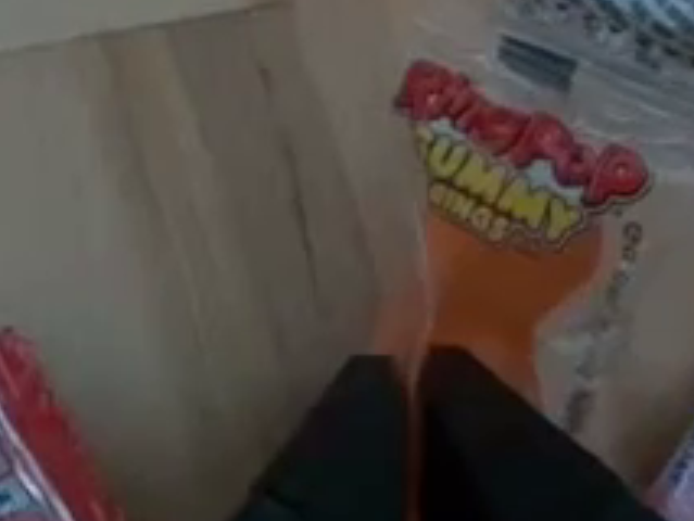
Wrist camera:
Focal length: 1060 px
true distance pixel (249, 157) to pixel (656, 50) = 5 centimetres
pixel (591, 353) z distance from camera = 12 centimetres
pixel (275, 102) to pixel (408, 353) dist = 3 centimetres
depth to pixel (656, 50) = 13 centimetres
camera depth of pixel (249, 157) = 12 centimetres
